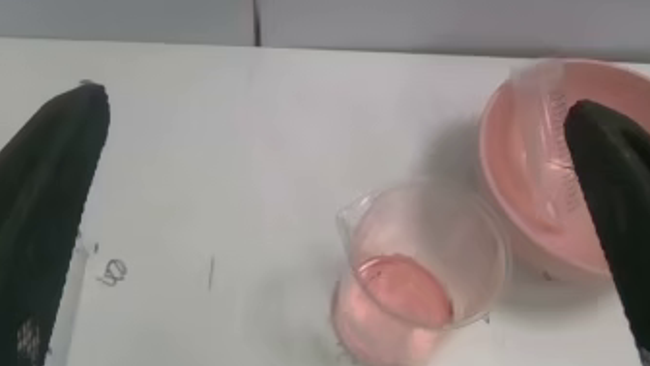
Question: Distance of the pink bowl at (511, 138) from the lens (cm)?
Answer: 41.5

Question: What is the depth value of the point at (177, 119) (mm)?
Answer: 460

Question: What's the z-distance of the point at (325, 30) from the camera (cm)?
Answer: 48.1

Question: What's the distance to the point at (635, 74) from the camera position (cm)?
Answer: 40.9

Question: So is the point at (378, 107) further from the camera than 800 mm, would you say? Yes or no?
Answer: no

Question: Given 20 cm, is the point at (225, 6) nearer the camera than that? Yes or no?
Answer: no

